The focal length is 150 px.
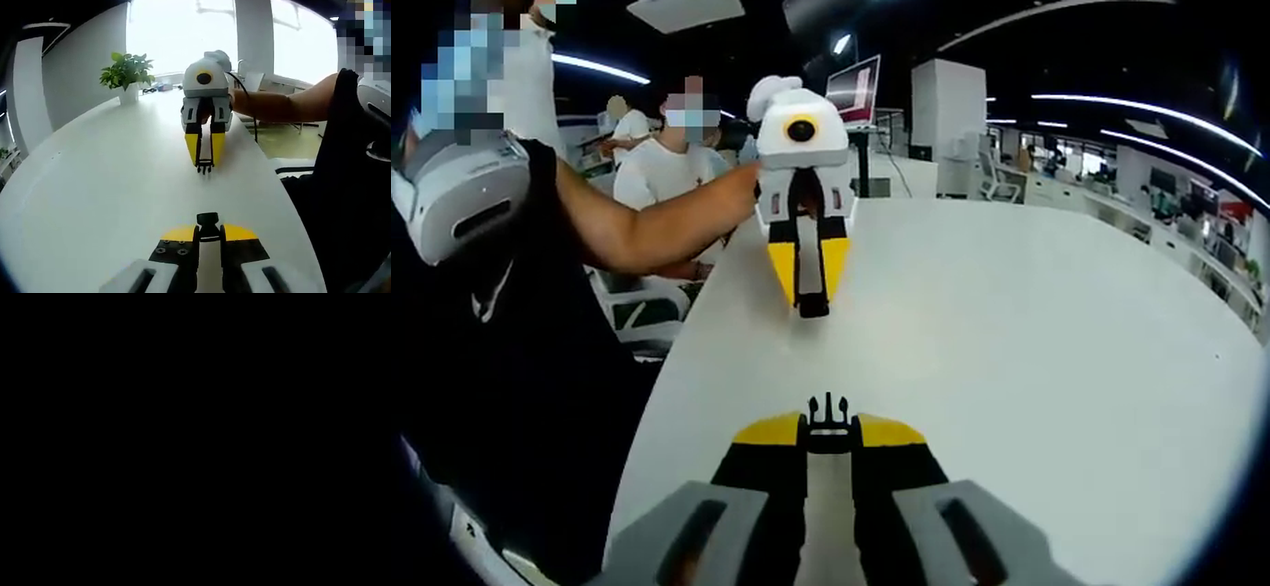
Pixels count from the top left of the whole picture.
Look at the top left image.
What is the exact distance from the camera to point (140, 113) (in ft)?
1.857

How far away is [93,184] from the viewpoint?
0.668 ft

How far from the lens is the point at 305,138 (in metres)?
1.846

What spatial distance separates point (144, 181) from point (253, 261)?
18.9 centimetres

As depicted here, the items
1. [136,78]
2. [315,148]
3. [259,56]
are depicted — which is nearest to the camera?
[136,78]

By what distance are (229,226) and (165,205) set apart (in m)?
0.095

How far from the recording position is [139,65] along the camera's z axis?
764mm

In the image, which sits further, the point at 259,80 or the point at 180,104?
the point at 259,80

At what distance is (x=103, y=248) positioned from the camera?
109 millimetres

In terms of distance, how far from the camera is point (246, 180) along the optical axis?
192 mm

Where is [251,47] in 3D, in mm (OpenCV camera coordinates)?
(821, -1555, 1736)

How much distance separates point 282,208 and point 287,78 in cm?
260.0

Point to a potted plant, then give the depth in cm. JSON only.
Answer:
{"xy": [127, 72], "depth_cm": 72.5}

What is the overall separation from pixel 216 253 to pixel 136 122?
0.448 m

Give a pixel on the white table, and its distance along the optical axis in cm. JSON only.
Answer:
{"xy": [101, 184], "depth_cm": 20.3}

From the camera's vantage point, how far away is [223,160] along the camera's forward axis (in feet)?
0.781

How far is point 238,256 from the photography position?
2.31 inches

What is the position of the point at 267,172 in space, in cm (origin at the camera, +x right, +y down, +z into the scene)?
(11.1, 3.8, 20.1)

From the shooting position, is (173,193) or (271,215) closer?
(271,215)
